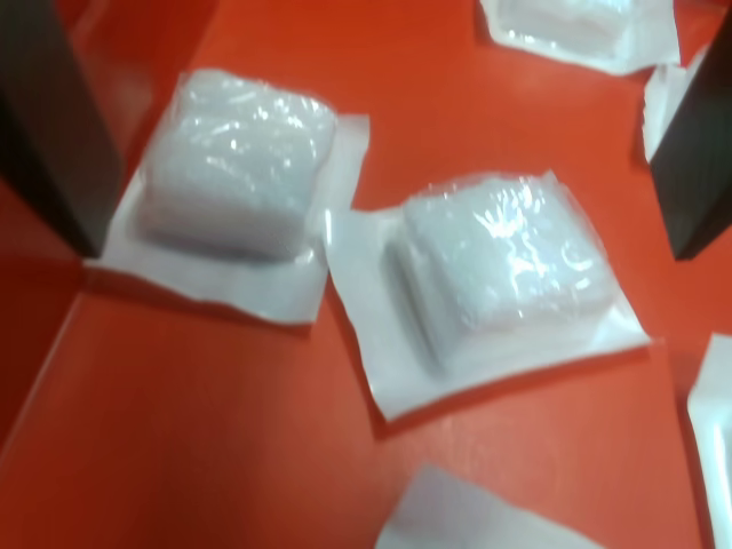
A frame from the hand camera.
Question: how far between the point at (222,24) and the point at (245,333)
Options: 0.067 meters | 0.144 meters
Answer: 0.144 meters

Question: the depth at the point at (332,317)?
Options: 0.364 meters | 1.137 meters | 0.643 meters | 0.206 meters
Answer: 0.206 meters

Question: In this picture, how far from the camera is the point at (37,260)?
Options: 0.305 meters | 0.174 meters
Answer: 0.174 meters

Question: The point at (360,264) is how far from the camera?
Options: 0.111 meters | 0.213 meters | 0.409 meters | 0.057 meters
Answer: 0.213 meters

Question: What's the camera's distance to the point at (243,519)?
Options: 0.085 meters | 0.042 meters | 0.170 meters | 0.340 meters
Answer: 0.170 meters

Question: How far would I have to move to get from the point at (675,520) to the point at (360,264) in a straight line?
Options: 0.110 meters | 0.060 meters | 0.202 meters
Answer: 0.110 meters

Question: How far are the point at (243,519) and the point at (332,317) from each other?
Options: 0.028 meters | 0.062 meters
Answer: 0.062 meters

